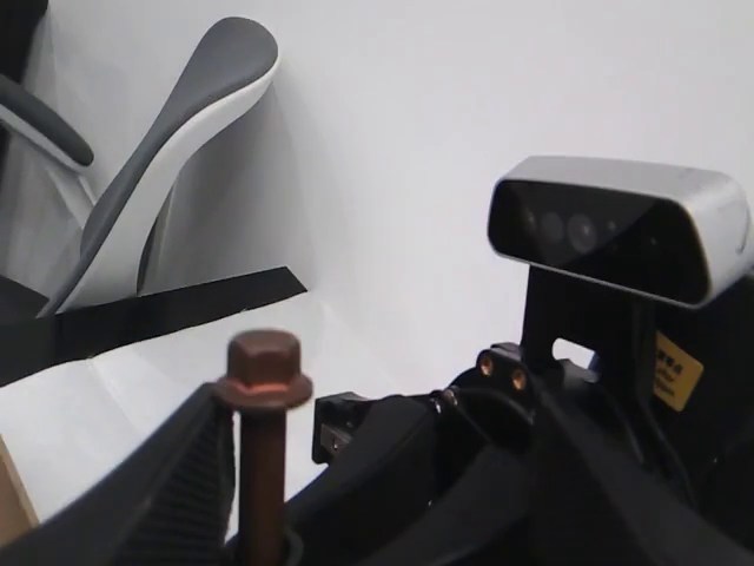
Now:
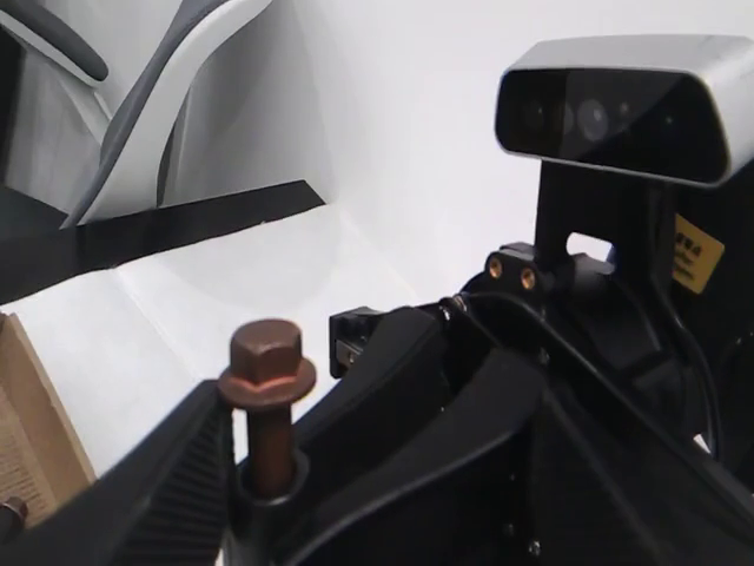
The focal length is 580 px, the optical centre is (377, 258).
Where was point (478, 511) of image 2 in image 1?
out of view
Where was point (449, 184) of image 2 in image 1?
[428, 272]
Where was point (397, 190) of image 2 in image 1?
[377, 277]
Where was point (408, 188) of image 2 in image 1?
[388, 275]
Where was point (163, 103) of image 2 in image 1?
[149, 195]
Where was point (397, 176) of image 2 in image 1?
[378, 263]
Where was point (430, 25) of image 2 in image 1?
[409, 124]
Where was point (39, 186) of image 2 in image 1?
[15, 268]
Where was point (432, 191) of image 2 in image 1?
[412, 279]
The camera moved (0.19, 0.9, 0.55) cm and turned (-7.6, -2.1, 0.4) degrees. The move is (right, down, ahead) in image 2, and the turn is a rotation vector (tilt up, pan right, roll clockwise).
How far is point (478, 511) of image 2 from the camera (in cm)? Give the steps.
Match in image 1: out of view, so can't triangulate
Depth by eye ≈ 11.3 cm
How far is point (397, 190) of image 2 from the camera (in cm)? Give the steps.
Match in image 1: (377, 277)
Lens distortion: small
Without the rotation = (377, 277) rotated by (7.6, 2.1, -0.4) degrees = (398, 200)
Parallax in y = 200 − 190 = 10 px
Pixels from centre = 200 − 258 = -58 px
Depth = (focal length × move down − pixels from centre × move ahead) / parallax = (580 × 0.9 − (-58) × 0.55) / 10 = (522 − (-31.9)) / 10 = 553.9 / 10 = 55.4 cm
